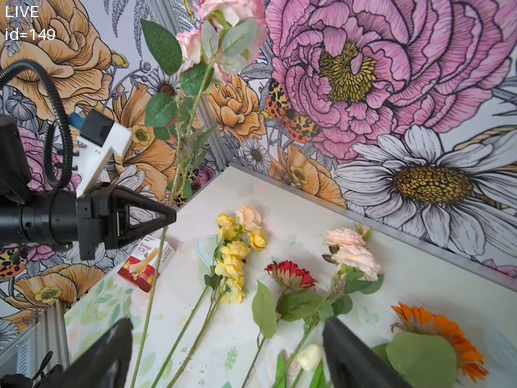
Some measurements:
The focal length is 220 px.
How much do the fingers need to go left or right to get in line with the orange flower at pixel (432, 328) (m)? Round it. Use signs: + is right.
0.28

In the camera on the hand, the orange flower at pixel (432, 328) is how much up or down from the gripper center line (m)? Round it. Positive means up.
-0.19

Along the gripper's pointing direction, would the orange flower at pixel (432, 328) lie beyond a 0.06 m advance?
yes

